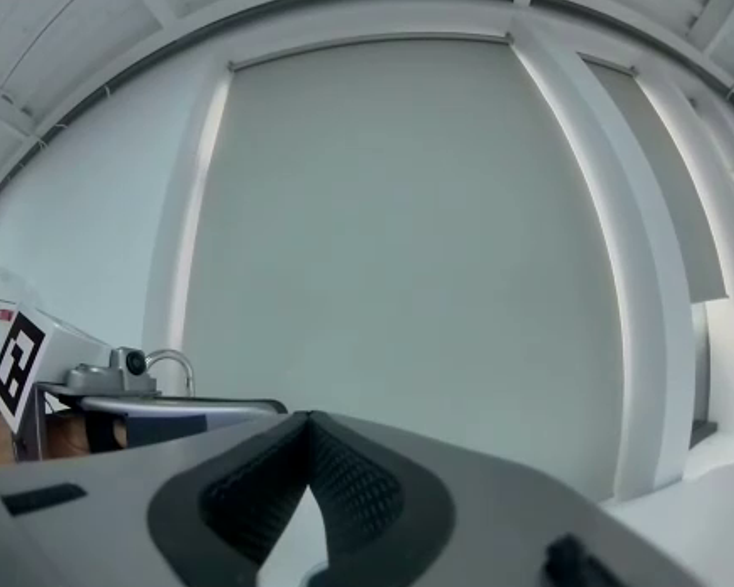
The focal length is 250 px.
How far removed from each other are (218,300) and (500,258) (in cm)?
91.4

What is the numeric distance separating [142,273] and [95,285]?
292 millimetres

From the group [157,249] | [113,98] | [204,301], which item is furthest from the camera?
[113,98]

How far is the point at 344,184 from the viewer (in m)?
0.811

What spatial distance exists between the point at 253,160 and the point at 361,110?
0.467m

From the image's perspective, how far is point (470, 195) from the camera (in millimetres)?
804

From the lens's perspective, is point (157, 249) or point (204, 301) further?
point (204, 301)

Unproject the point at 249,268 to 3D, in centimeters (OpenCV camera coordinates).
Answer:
(-37.7, -8.3, 76.2)

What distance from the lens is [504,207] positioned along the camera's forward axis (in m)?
0.799

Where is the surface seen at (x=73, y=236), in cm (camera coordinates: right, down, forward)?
(-130.6, -26.5, 65.8)

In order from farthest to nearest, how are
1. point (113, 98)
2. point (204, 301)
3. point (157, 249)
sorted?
point (113, 98) → point (204, 301) → point (157, 249)

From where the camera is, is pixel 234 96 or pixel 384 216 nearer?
pixel 384 216

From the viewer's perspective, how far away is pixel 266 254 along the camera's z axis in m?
0.770

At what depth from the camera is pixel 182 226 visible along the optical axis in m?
0.735

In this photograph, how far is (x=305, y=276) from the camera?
0.756m

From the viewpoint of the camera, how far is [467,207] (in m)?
0.798

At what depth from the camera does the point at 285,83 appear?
0.915 meters

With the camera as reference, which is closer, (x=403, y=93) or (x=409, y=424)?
(x=409, y=424)

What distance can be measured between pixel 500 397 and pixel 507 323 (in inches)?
8.36

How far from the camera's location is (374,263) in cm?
76.3

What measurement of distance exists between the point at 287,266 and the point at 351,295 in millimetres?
222

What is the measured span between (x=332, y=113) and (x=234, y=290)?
2.551 ft

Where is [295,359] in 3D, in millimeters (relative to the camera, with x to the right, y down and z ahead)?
(-205, 196, 714)
